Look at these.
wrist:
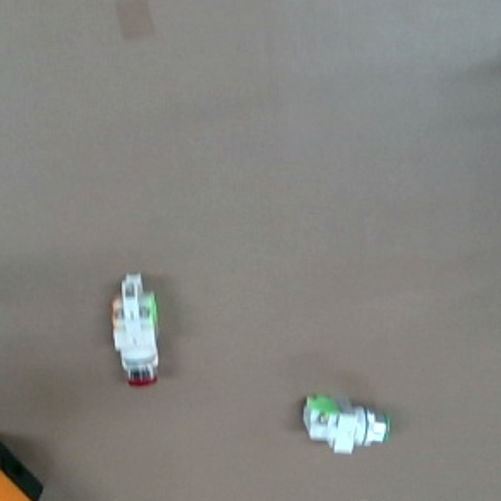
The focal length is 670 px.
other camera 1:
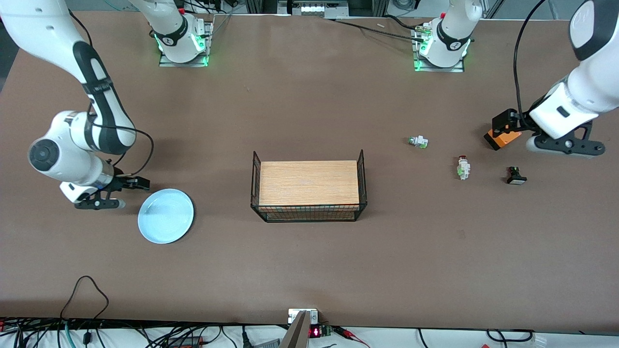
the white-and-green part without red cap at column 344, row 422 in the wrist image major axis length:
0.070 m
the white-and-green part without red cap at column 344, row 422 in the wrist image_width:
0.042 m
